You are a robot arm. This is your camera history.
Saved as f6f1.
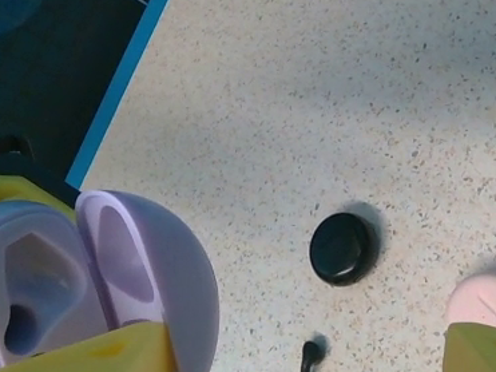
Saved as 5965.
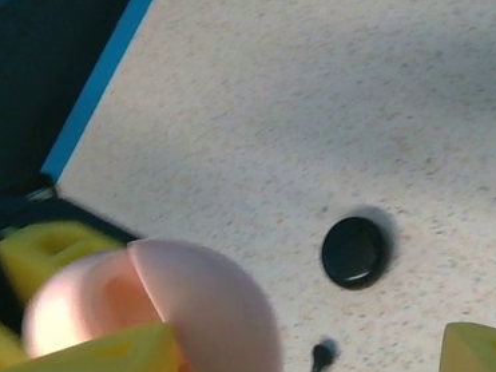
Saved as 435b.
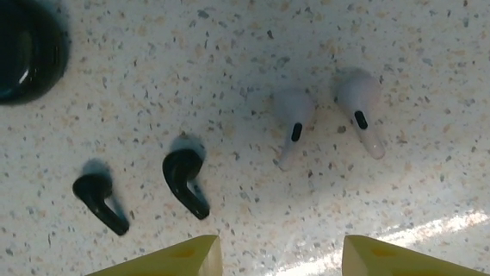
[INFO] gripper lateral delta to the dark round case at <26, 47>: 10.2 centimetres left
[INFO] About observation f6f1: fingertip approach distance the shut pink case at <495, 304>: 13.5 centimetres
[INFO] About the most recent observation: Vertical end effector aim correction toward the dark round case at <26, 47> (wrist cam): up
